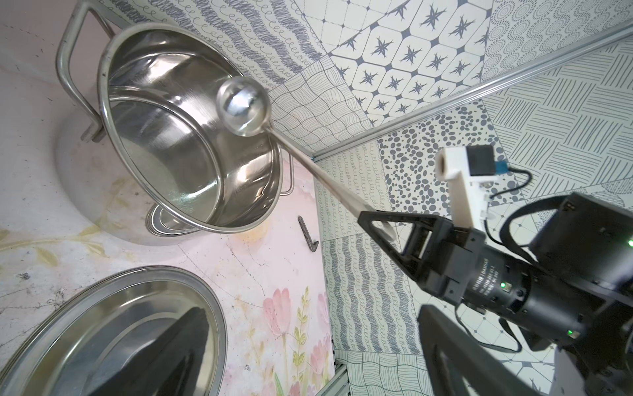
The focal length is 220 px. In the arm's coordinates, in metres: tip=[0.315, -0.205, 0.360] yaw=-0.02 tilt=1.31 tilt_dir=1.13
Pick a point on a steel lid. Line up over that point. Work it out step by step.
Steel lid: pixel (80, 347)
Spot straight below the gripper: (63, 343)
Offset right in the picture ~ 0.016 m
Offset up in the picture ~ -0.004 m
Picture right, in the arm's axes = (cos(yaw), sin(yaw)) = (cos(-0.02), sin(-0.02)) = (1.000, -0.020)
Picture up, in the arm's axes = (-sin(yaw), cos(yaw)) = (0.020, 1.000)
Move = offset right * picture right + offset up * picture up = 0.016 * (1.000, -0.020) + (-0.004) * (0.020, 1.000) = (0.016, -0.004) m
Target = tip + move = (0.315, -0.205) + (0.016, -0.004) = (0.331, -0.209) m
Distance to move = sqrt(0.016**2 + (-0.004)**2) = 0.016 m
Lined up to begin with (within 0.02 m)? 0.016 < 0.02, so yes
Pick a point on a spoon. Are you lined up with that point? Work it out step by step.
Spoon: pixel (242, 102)
Spot straight below the gripper: (63, 343)
Offset right in the picture ~ 0.008 m
Offset up in the picture ~ 0.249 m
Picture right, in the arm's axes = (cos(yaw), sin(yaw)) = (cos(-0.02), sin(-0.02)) = (1.000, -0.020)
Picture up, in the arm's axes = (-sin(yaw), cos(yaw)) = (0.020, 1.000)
Move = offset right * picture right + offset up * picture up = 0.008 * (1.000, -0.020) + 0.249 * (0.020, 1.000) = (0.013, 0.249) m
Target = tip + move = (0.315, -0.205) + (0.013, 0.249) = (0.328, 0.044) m
Distance to move = sqrt(0.013**2 + 0.249**2) = 0.249 m
Lined up (within 0.02 m)? 0.249 >= 0.02, so no
